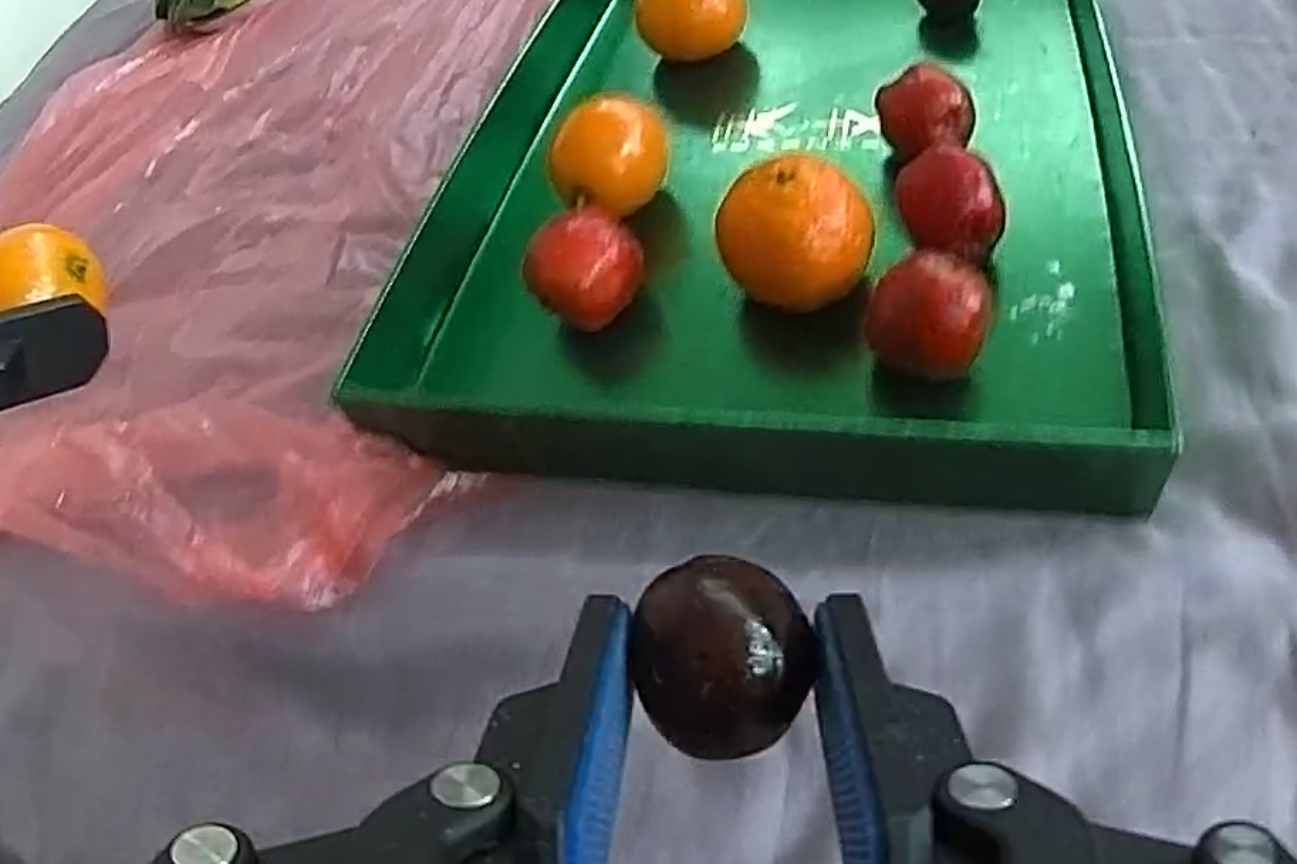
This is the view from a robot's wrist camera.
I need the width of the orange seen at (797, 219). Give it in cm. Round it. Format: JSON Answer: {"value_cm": 4}
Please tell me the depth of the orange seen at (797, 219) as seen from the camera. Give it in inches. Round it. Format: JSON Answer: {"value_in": 9}
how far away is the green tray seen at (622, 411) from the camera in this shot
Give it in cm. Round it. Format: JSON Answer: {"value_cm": 21}
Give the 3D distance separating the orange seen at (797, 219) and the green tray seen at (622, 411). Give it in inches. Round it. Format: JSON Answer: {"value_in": 3}
